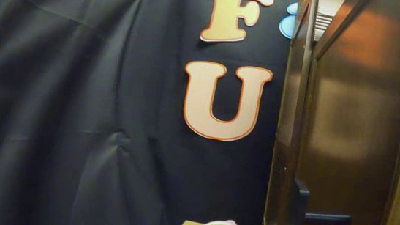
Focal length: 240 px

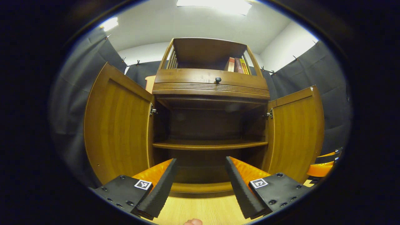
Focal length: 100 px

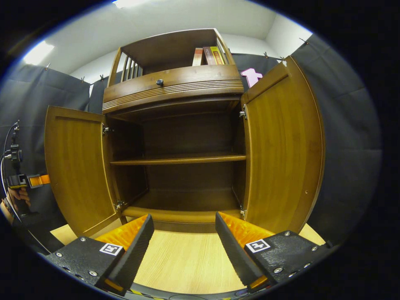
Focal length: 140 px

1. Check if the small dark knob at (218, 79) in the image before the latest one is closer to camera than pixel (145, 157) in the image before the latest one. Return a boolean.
false
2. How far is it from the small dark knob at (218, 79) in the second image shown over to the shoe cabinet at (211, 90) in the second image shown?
65 mm
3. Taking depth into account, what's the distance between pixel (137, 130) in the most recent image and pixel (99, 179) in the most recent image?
482 mm
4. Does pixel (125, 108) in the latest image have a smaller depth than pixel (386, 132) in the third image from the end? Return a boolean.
false
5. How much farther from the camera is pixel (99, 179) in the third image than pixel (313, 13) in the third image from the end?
100 mm
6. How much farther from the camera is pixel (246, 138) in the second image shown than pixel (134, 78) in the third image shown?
152 mm
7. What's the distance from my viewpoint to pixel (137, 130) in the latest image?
812 mm
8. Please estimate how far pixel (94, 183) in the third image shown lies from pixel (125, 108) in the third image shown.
395 mm
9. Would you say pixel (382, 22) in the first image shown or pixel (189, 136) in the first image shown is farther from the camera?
pixel (189, 136) in the first image shown
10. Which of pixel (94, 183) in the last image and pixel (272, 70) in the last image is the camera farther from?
pixel (94, 183) in the last image
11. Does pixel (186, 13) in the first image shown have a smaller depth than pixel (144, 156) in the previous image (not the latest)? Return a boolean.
false
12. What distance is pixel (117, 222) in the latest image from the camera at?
536 mm
